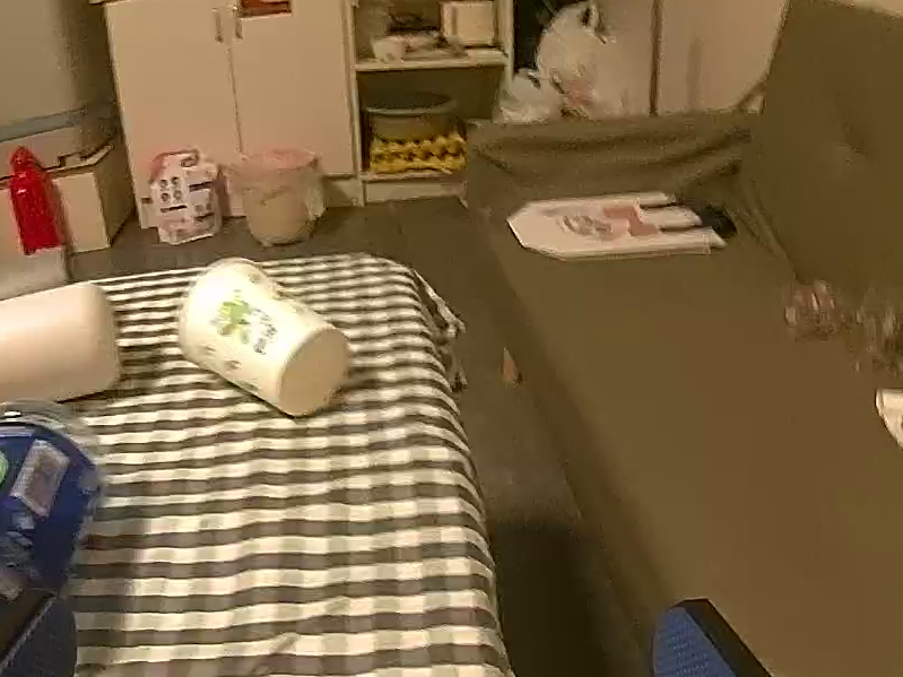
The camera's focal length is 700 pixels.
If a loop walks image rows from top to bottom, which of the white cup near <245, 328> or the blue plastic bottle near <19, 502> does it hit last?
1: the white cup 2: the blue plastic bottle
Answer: 2
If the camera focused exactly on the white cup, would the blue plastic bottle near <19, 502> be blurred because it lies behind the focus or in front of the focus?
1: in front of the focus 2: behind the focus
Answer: 1
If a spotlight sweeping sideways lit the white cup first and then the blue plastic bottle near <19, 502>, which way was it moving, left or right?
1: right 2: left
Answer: 2
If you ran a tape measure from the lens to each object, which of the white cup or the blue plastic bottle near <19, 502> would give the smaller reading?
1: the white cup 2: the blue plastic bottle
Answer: 2
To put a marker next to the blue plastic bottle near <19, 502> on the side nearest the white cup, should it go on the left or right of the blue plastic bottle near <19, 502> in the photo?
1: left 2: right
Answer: 2
